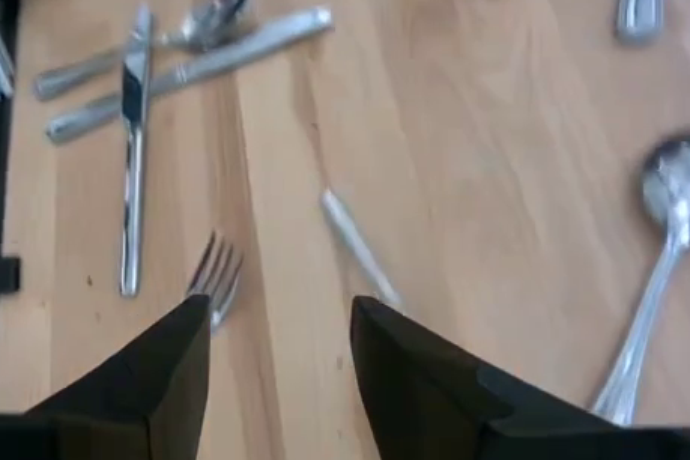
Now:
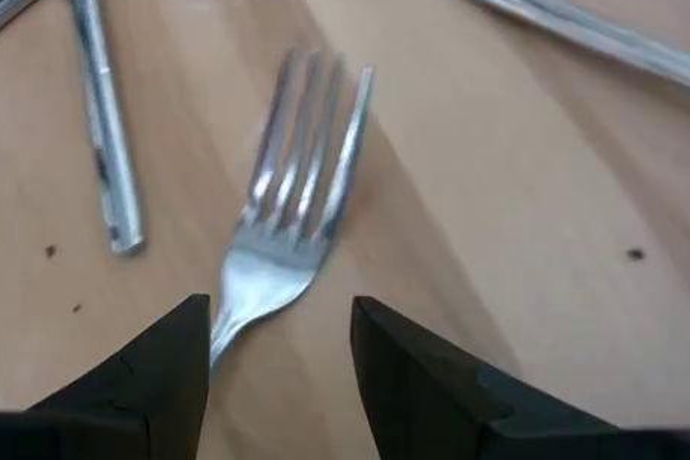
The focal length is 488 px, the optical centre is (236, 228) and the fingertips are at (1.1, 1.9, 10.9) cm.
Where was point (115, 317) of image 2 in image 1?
[116, 329]
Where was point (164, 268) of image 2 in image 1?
[144, 309]
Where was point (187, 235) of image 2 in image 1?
[158, 295]
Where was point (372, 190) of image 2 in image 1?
[247, 300]
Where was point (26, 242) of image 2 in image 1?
[77, 273]
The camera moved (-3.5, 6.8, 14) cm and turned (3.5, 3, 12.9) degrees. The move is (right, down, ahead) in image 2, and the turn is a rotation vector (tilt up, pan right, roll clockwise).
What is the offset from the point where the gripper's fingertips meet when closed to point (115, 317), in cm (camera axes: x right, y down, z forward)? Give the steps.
In image 1: (116, 329)
Lens distortion: small
With the camera's turn undone = (116, 329) rotated by (-3.5, -3, -12.9) degrees = (116, 390)
Shift in y = 390 - 317 = 73 px
Pixels from centre = 390 - 228 = 162 px
Depth = (focal length × move down - pixels from centre × move ahead) / shift = (488 × 6.8 - 162 × 14) / 73 = (3318.4 - 2268) / 73 = 1050.4 / 73 = 14.4 cm
Right of the camera = (x - centre x) × depth / focal length = (115 - 236) × 14.4 / 488 = -3.6 cm
Down from the camera = (y - centre y) × depth / focal length = (317 - 228) × 14.4 / 488 = 2.6 cm
From the fingertips = (right, down, depth) - fingertips = (-3.6, 2.6, 14.4) - (1.1, 1.9, 10.9) = (-4.7, 0.7, 3.5) cm
Between the fingers? no
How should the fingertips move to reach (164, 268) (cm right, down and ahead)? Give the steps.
In image 1: (144, 309)
Lens distortion: small
With the camera's turn undone = (144, 309) rotated by (-3.5, -3, -12.9) degrees = (140, 363)
Shift in y = 363 - 268 = 95 px
Pixels from centre = 363 - 228 = 135 px
Depth = (focal length × move down - pixels from centre × move ahead) / shift = (488 × 6.8 - 135 × 14) / 95 = (3318.4 - 1890) / 95 = 1428.4 / 95 = 15.0 cm
Right of the camera = (x - centre x) × depth / focal length = (164 - 236) × 15.0 / 488 = -2.2 cm
Down from the camera = (y - centre y) × depth / focal length = (268 - 228) × 15.0 / 488 = 1.2 cm
From the fingertips = (right, down, depth) - fingertips = (-2.2, 1.2, 15.0) - (1.1, 1.9, 10.9) = (-3.3, -0.7, 4.1) cm
Between the fingers? no
